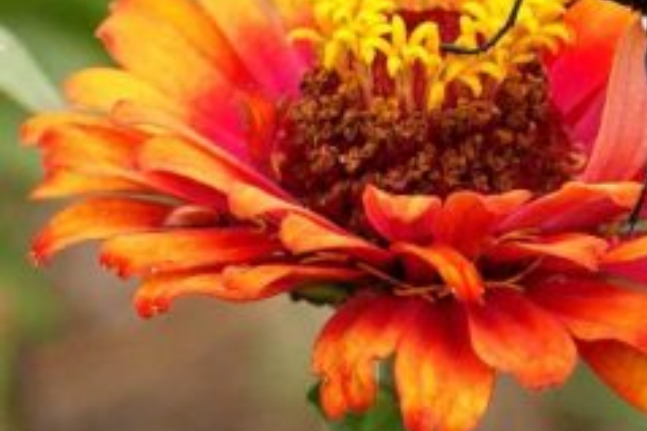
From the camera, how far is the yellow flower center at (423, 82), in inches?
12.3 in or so.
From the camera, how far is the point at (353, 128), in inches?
12.0 in or so.
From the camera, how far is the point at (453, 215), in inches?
10.9 in or so.
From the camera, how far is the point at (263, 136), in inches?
12.0 in or so.
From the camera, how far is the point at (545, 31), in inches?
12.3 in or so.
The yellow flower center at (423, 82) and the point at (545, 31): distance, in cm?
roughly 1.2 cm
